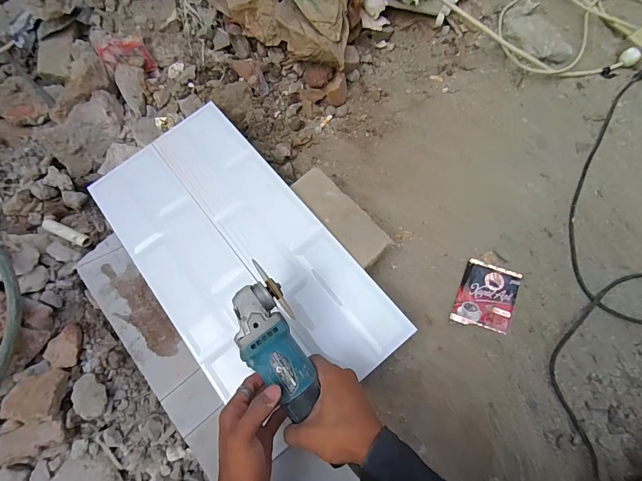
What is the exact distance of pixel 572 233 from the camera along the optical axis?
0.589 m

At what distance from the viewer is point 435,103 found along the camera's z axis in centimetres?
72.2

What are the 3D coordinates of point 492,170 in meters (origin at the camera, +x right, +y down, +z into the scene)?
(0.331, -0.136, 0.656)

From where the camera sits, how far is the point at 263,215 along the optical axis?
2.002 feet

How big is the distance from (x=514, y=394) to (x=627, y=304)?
223mm

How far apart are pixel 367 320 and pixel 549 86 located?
61.7 centimetres

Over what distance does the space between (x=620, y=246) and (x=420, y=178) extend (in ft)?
1.143

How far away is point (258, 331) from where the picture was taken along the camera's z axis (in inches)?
16.34

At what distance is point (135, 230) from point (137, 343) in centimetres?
19.9

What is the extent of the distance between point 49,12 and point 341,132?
64.4cm

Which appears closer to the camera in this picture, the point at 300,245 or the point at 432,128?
the point at 300,245

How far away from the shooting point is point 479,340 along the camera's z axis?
1.872 feet

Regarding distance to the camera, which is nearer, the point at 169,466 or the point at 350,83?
the point at 169,466

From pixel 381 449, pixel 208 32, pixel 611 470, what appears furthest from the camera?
pixel 208 32

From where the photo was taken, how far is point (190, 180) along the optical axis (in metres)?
0.644

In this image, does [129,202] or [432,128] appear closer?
[129,202]

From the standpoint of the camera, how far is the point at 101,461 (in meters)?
0.544

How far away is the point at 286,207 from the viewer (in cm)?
60.8

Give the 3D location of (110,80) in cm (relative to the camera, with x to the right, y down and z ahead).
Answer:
(-43.3, -33.0, 70.0)

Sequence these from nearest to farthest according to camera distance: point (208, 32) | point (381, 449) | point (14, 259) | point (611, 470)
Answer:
point (381, 449)
point (611, 470)
point (14, 259)
point (208, 32)

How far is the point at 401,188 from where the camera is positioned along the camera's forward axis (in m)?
0.686

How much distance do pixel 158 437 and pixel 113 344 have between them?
0.591 feet

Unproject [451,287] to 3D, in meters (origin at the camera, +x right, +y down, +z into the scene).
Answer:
(0.233, 0.084, 0.604)
